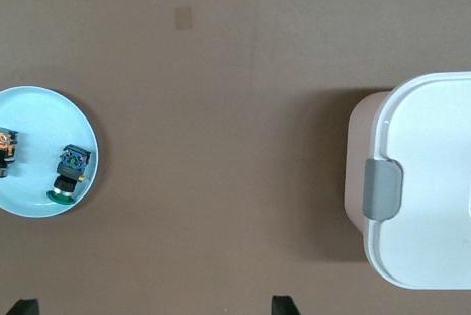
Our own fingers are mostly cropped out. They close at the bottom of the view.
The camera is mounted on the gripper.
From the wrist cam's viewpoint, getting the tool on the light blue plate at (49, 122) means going up.
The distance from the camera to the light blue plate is 547 millimeters.
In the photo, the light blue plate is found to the left of the gripper.
